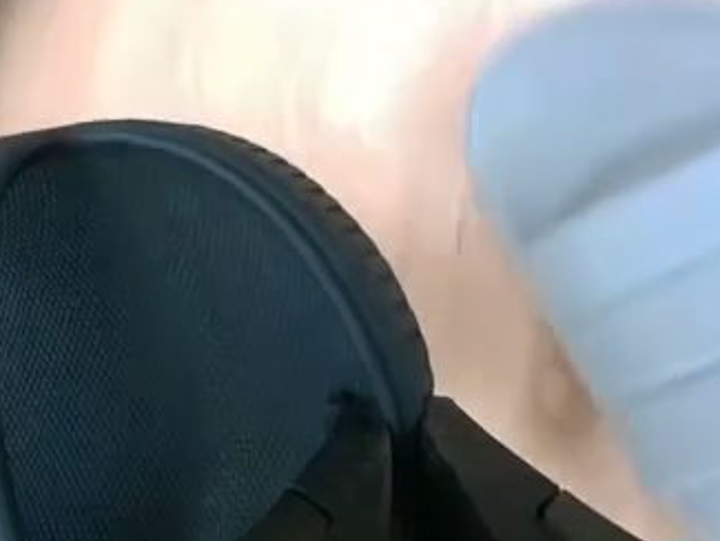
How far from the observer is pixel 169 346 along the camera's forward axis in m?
0.12

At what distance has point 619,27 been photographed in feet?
0.70

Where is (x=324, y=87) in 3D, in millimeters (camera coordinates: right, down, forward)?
(-13, -64, 256)

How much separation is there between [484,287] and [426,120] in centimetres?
6.0

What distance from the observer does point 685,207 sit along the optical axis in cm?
18.3

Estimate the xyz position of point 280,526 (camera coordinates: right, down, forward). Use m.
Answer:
(-0.007, 0.024, 0.065)

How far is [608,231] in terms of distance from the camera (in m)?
0.19

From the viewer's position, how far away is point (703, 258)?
0.589ft

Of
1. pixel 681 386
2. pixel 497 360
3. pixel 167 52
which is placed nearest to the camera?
pixel 681 386

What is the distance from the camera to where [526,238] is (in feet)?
0.67

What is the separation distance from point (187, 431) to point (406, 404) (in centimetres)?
4.0

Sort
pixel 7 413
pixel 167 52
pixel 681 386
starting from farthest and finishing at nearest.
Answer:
pixel 167 52 → pixel 681 386 → pixel 7 413

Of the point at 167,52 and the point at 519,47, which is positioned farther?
the point at 167,52

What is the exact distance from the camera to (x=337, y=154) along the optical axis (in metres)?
0.25

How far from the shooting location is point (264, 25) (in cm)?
26.0

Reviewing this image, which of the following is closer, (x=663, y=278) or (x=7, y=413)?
(x=7, y=413)

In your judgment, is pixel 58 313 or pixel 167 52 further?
pixel 167 52

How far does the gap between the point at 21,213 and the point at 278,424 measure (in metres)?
0.05

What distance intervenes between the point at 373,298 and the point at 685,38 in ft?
0.52

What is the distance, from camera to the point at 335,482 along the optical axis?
0.07 meters

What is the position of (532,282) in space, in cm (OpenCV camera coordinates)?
(4.6, 0.3, 19.6)

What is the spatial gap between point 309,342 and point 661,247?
11.3 cm

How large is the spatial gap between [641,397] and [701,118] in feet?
0.27
